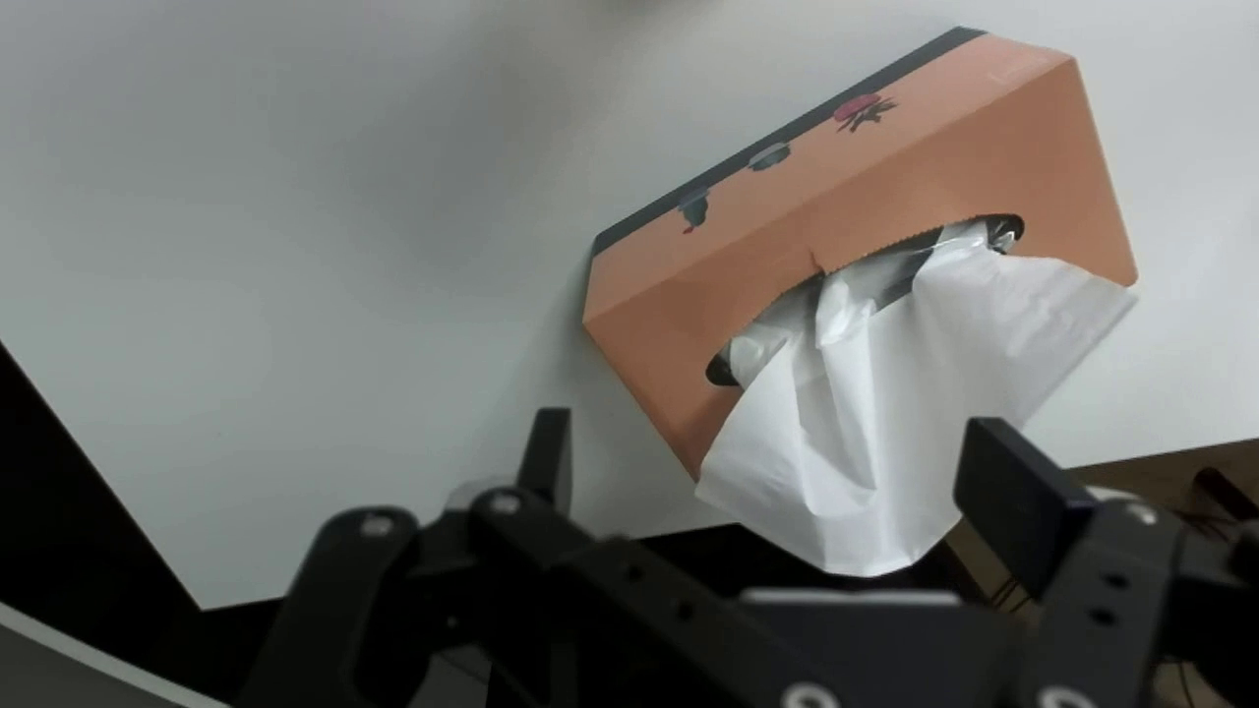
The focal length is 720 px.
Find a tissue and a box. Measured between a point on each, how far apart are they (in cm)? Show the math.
Tissue: at (937, 335), depth ≈ 29.4 cm
Box: at (955, 141), depth ≈ 30.5 cm
Difference in the image plane ≈ 8.4 cm
Depth difference = 30.5 − 29.4 = 1.1 cm
Straight-line distance = √(difference in the image plane² + depth difference²) = √(8.4² + 1.1²) = 8.5 cm
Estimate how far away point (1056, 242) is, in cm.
32.8
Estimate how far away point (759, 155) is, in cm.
40.2
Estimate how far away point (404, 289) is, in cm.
48.1
